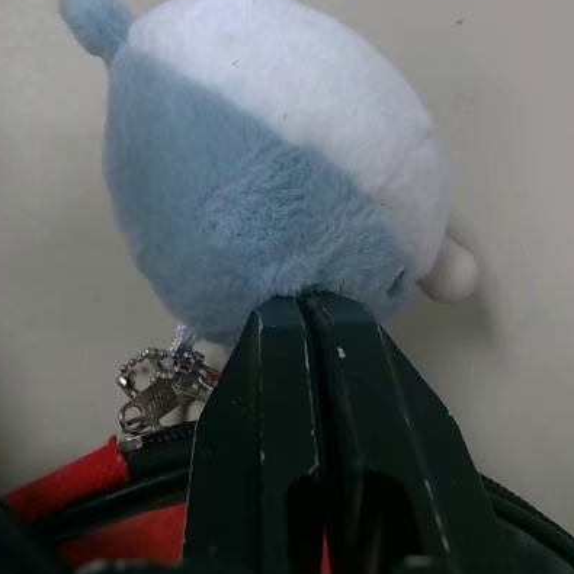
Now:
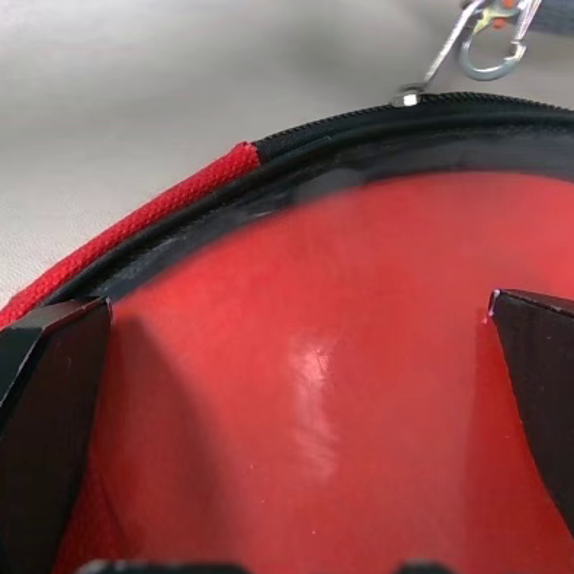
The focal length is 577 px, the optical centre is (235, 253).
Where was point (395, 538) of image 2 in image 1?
out of view
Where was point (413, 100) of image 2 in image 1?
hidden
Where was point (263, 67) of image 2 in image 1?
hidden
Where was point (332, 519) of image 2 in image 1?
out of view
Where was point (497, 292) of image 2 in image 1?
out of view
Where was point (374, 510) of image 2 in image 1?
out of view
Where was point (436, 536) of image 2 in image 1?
out of view
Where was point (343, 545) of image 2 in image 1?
out of view
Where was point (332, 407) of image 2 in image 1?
out of view
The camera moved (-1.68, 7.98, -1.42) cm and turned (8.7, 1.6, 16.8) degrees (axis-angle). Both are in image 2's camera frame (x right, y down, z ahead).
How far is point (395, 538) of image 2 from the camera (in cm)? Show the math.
Match in image 1: out of view, so can't triangulate
Estimated depth: about 8.7 cm
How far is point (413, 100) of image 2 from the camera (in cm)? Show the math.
Match in image 1: hidden, so can't triangulate
Estimated depth: about 12.8 cm
